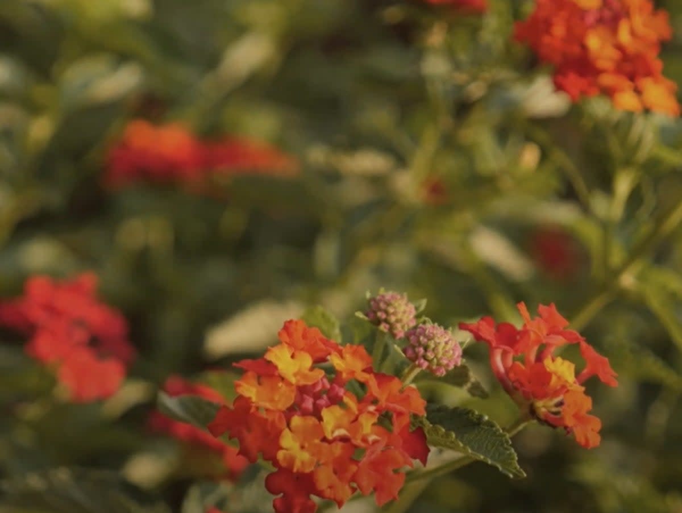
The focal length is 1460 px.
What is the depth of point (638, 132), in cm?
35.9
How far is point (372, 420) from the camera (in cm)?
24.8
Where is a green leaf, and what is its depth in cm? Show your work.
Pixel: (470, 437)
Endpoints: (427, 414), (525, 474)
Span in pixels = √((525 - 427)² + (474 - 414)²) = 115 px
True span ≈ 2.0 cm
Depth = focal length · true span / span in pixels = 1460 · 2.0 / 115 = 25.4 cm
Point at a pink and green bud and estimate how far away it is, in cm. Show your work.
Pixel: (433, 349)
Endpoints: (406, 333), (459, 363)
Span in pixels = √((459 - 406)² + (363 - 333)²) = 61 px
True span ≈ 1.1 cm
Depth = focal length · true span / span in pixels = 1460 · 1.1 / 61 = 26.3 cm
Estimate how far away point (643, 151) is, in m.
0.358
